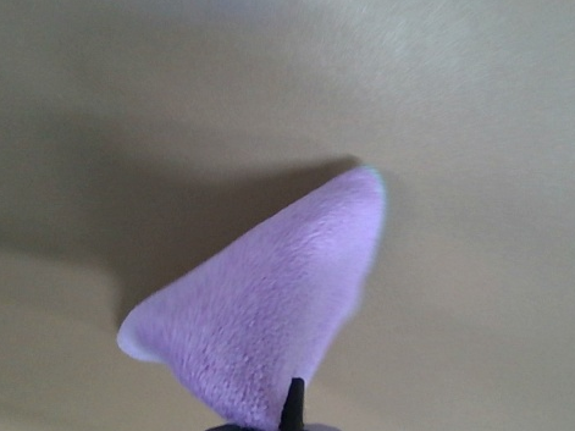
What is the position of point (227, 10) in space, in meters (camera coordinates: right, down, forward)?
(-0.023, -0.081, 0.190)

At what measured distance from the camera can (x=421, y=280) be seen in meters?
0.244

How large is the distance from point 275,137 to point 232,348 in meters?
0.100

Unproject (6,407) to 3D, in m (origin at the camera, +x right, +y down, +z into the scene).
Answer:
(-0.155, 0.106, 0.263)

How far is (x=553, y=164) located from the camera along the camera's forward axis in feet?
0.728

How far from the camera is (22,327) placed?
24.3 centimetres

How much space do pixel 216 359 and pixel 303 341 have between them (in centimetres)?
2.9

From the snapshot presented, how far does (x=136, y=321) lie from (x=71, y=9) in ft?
0.402

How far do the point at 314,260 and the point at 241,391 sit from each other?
0.181ft

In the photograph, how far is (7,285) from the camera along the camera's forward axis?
0.765ft

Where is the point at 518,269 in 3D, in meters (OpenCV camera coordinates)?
(0.123, 0.029, 0.244)

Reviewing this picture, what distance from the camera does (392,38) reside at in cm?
19.7

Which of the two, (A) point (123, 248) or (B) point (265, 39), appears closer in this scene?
(B) point (265, 39)

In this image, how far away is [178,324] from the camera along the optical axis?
0.158 m

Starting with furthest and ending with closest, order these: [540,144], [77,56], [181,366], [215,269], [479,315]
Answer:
[479,315]
[540,144]
[77,56]
[215,269]
[181,366]

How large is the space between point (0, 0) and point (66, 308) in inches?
5.48

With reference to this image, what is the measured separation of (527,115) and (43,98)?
211 mm

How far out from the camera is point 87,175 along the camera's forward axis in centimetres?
21.4

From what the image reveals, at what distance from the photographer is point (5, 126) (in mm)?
204

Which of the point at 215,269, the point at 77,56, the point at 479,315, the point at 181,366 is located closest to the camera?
the point at 181,366

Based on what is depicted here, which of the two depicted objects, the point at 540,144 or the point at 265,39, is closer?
the point at 265,39

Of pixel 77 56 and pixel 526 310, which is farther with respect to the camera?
pixel 526 310

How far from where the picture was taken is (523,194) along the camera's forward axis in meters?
0.227
